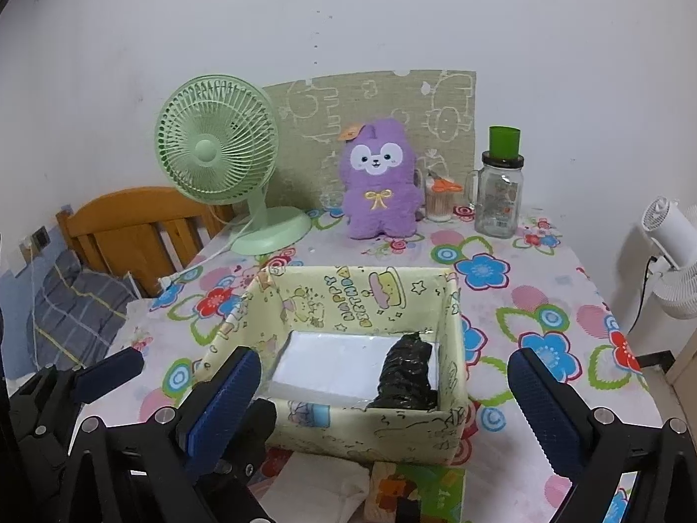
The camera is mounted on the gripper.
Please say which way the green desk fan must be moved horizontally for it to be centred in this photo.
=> right
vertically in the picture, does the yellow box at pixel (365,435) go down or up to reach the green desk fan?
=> up
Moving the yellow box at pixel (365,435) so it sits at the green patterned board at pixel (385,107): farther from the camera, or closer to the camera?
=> farther
